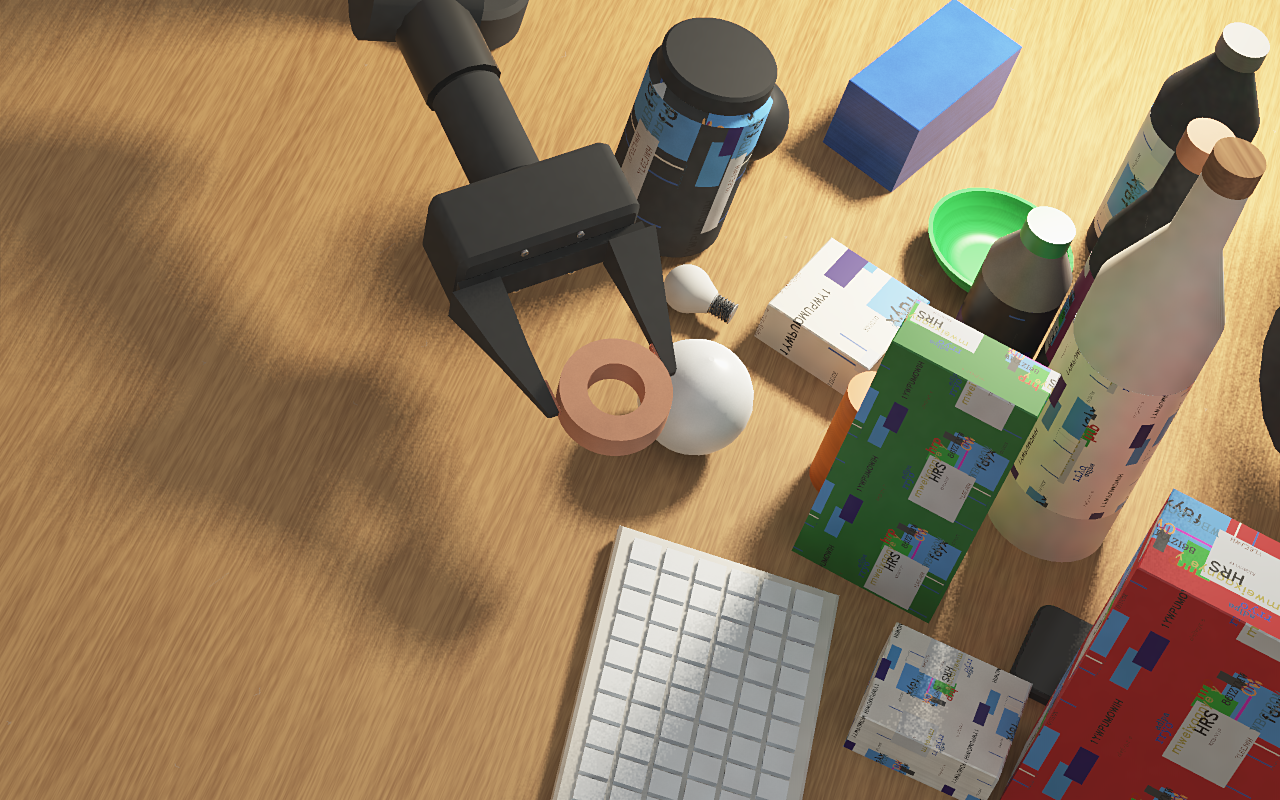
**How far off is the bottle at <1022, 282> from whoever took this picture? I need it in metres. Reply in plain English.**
The depth is 2.15 m.

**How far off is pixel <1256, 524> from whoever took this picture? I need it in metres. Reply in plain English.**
The depth is 2.20 m.

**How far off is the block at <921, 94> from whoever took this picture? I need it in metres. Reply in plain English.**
The depth is 2.29 m.

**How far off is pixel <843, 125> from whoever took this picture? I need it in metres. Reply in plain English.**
The depth is 2.30 m.

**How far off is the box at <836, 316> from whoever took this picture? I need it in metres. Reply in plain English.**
The depth is 2.17 m.

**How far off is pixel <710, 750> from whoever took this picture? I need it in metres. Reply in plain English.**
The depth is 1.95 m.

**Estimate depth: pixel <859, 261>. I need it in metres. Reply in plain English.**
It's 2.21 m away.

